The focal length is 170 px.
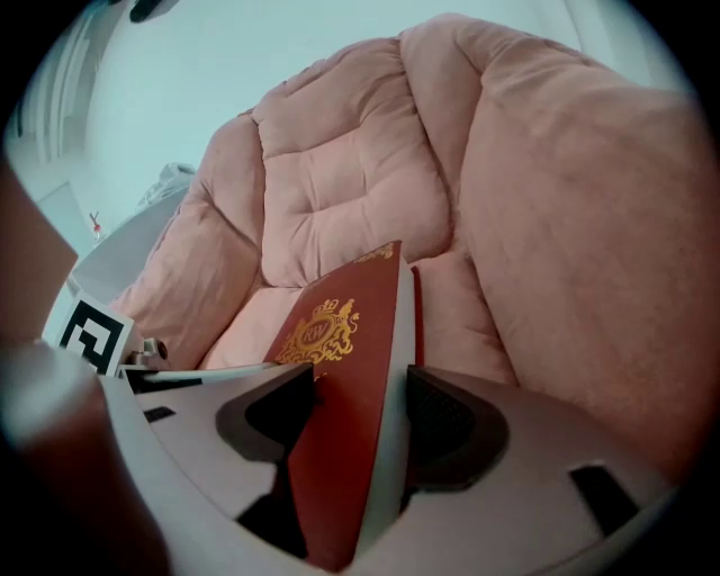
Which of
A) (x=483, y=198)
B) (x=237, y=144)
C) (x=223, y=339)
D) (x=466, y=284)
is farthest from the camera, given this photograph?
(x=237, y=144)

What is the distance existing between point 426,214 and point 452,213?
0.033 metres

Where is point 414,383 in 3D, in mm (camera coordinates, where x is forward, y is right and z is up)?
(78, 27, -52)

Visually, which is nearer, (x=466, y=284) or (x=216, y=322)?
(x=466, y=284)

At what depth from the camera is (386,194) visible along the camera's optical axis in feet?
0.763

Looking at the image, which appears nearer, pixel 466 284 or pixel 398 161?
pixel 466 284

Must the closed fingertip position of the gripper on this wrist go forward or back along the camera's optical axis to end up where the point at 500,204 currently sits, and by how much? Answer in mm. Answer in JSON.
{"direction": "back", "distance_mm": 22}

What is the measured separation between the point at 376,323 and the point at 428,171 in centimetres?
21.9

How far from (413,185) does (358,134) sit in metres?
0.161

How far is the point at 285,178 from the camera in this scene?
0.299 metres

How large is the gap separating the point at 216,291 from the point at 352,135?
1.199 feet

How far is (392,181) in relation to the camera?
0.227 metres

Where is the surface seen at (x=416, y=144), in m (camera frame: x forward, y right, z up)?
(0.203, 0.082, 0.206)

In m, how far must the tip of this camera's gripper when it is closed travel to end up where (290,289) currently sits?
0.227

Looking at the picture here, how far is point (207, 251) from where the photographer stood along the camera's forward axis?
227mm

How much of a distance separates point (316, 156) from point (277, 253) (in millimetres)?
209

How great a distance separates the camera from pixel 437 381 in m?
0.065

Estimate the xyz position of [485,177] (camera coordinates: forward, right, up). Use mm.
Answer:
(96, 92, 78)

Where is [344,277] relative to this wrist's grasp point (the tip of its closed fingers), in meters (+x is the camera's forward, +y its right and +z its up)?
(0.044, -0.008, 0.058)

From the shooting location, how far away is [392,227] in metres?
0.226

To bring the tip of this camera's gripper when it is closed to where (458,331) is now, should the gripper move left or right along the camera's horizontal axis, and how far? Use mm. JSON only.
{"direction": "right", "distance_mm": 87}

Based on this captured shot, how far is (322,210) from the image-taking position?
0.307 meters

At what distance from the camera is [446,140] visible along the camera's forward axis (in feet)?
0.543

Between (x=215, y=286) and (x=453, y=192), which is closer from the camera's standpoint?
(x=453, y=192)

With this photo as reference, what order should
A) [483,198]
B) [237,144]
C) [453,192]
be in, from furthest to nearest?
[237,144], [453,192], [483,198]

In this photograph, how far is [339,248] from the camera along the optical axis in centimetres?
27.0

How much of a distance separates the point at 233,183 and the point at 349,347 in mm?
401
